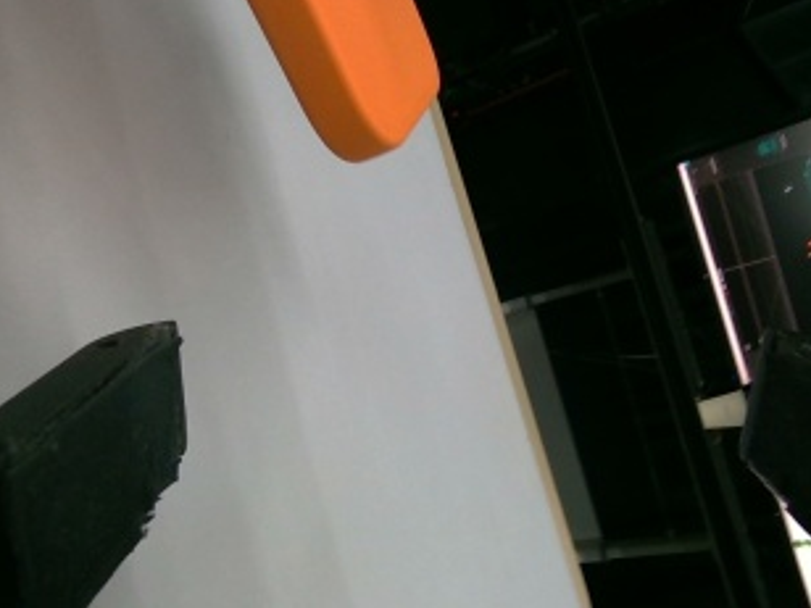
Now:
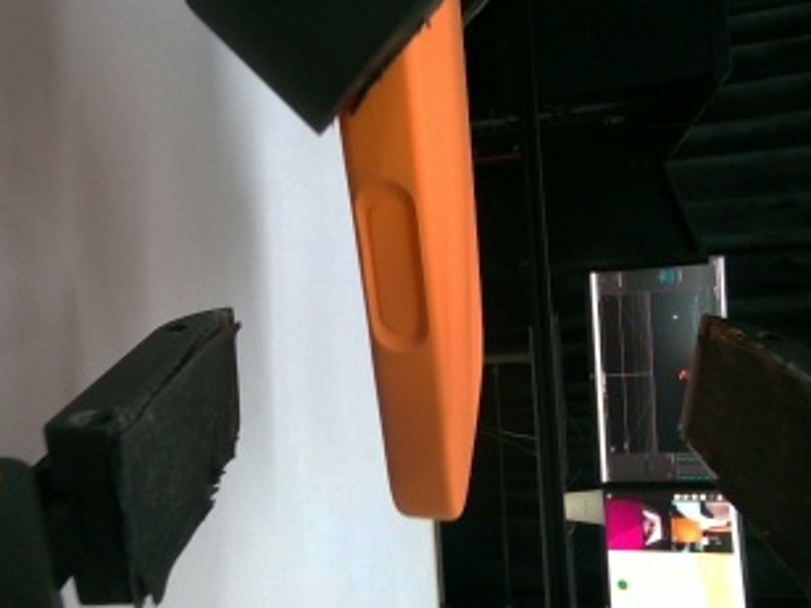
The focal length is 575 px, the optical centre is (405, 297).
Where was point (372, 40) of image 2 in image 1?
moved
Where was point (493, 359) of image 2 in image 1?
[591, 284]
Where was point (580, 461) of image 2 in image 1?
[715, 369]
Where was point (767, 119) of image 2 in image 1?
out of view
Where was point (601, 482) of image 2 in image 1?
[741, 384]
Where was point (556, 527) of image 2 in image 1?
[699, 443]
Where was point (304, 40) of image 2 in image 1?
moved
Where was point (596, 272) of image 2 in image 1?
[684, 163]
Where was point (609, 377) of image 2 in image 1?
[726, 272]
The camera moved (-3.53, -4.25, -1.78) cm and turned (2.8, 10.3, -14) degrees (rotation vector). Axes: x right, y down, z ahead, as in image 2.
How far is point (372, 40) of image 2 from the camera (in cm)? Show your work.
Match in image 1: it moved, so can't triangulate
Estimated depth ≈ 6.0 cm
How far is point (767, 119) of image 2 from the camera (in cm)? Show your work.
Match in image 1: out of view, so can't triangulate
Estimated depth ≈ 182.9 cm
